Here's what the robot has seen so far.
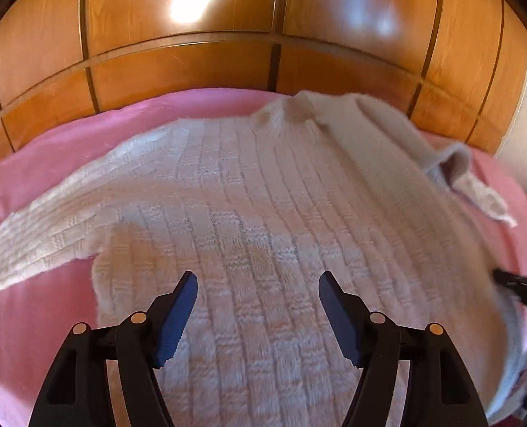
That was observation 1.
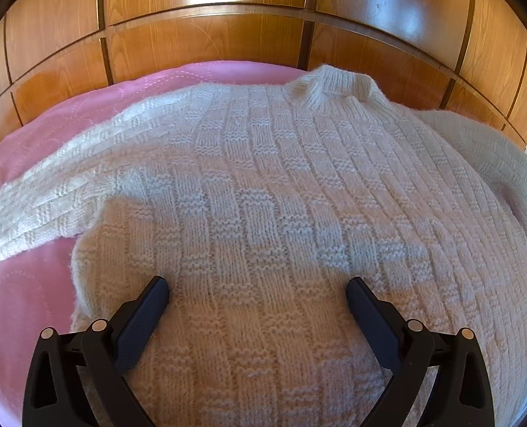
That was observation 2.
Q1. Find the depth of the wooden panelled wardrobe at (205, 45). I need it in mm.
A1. 309 millimeters

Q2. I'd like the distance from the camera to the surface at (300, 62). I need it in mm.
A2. 346 millimeters

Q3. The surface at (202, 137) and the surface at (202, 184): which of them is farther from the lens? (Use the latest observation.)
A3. the surface at (202, 137)

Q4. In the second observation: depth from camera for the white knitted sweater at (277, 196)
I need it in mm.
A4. 136 millimeters

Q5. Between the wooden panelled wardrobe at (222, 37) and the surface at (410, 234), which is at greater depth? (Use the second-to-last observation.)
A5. the wooden panelled wardrobe at (222, 37)

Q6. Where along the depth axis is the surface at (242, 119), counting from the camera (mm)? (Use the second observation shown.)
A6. 197 millimeters

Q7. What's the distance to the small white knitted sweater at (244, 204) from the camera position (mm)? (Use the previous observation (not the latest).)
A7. 198 millimeters

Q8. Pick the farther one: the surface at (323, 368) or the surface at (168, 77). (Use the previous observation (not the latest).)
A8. the surface at (168, 77)

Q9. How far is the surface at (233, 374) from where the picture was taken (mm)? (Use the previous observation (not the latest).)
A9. 105 millimeters

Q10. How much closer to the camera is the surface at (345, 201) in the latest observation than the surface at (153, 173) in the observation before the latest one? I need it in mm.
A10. 78 millimeters

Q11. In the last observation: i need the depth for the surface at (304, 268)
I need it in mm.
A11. 110 millimeters

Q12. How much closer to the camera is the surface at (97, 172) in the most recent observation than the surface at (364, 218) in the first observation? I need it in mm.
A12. 61 millimeters

